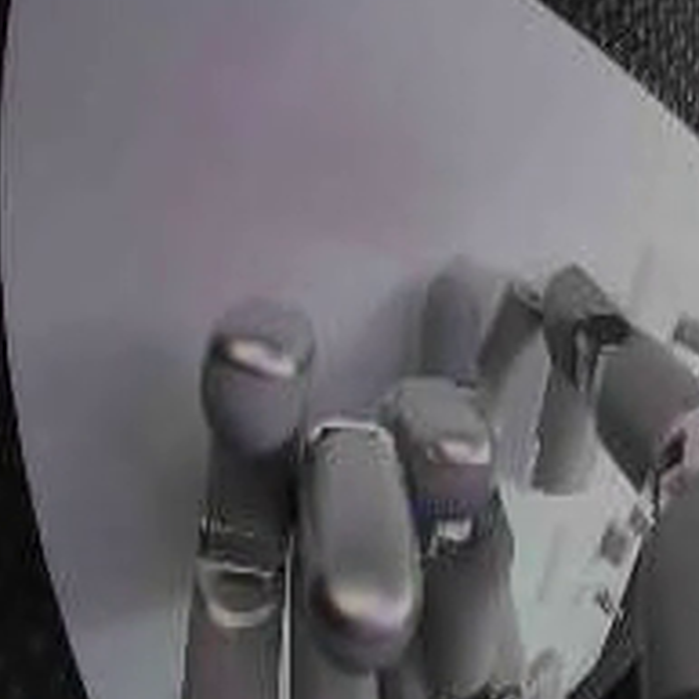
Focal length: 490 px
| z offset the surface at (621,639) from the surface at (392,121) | 11.9 inches |
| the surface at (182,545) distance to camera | 4.8 inches |
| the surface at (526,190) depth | 5.7 inches |
